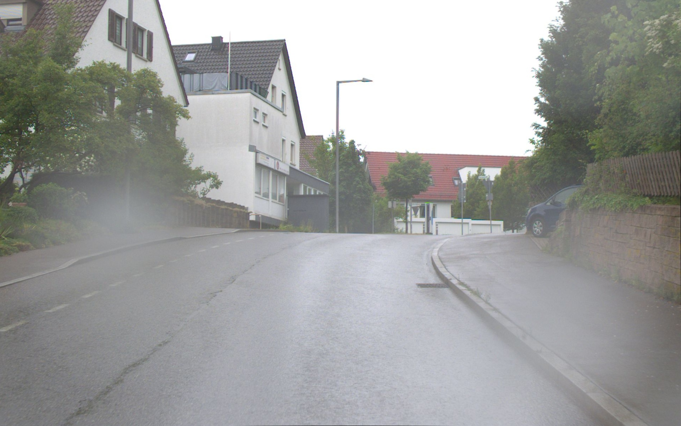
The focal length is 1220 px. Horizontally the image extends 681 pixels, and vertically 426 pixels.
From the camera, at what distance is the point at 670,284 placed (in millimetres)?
15808

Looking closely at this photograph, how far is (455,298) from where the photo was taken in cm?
1798

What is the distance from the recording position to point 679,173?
52.4 ft

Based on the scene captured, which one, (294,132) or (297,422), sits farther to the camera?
(294,132)

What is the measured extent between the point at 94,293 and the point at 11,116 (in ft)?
64.2

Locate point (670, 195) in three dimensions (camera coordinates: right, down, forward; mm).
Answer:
(4486, -180, 16397)

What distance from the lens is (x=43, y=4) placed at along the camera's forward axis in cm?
4538

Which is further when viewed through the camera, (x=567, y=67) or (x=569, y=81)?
(x=567, y=67)

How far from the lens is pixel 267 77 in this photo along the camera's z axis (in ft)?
223

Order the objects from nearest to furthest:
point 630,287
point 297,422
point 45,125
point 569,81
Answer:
1. point 297,422
2. point 630,287
3. point 45,125
4. point 569,81

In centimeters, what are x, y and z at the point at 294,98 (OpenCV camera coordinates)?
(-257, -643, 7127)

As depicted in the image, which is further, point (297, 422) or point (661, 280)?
point (661, 280)

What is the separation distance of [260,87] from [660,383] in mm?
55041

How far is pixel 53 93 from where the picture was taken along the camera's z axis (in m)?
32.6

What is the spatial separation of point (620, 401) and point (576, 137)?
30.1 metres

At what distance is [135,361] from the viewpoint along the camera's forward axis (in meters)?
10.9

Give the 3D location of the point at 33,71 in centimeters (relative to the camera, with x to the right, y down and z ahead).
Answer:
(-789, -352, 3143)

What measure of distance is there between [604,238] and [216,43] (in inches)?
2067

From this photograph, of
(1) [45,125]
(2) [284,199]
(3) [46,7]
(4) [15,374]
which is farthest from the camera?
(2) [284,199]

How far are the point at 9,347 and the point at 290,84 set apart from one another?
2327 inches

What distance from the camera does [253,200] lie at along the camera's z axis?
59440 millimetres

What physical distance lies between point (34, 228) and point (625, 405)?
20332 mm

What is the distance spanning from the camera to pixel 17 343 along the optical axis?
39.2 ft
